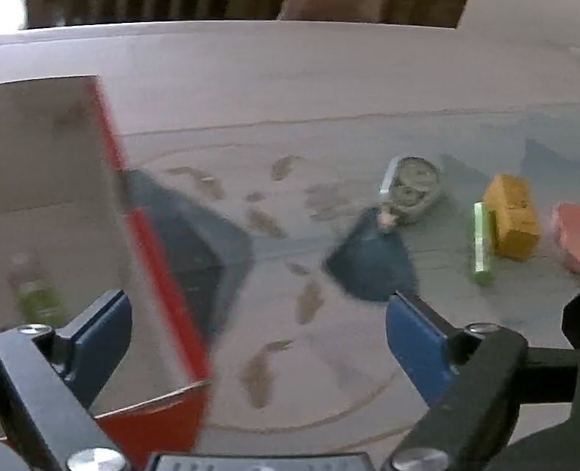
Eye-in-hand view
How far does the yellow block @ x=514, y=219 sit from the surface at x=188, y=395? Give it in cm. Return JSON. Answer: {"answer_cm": 32.6}
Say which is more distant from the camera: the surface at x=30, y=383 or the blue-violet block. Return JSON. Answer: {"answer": null}
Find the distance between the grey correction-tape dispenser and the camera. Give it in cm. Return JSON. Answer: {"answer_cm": 45.7}
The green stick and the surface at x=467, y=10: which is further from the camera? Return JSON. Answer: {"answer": "surface at x=467, y=10"}
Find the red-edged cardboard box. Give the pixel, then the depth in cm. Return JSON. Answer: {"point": [44, 155], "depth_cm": 33.6}
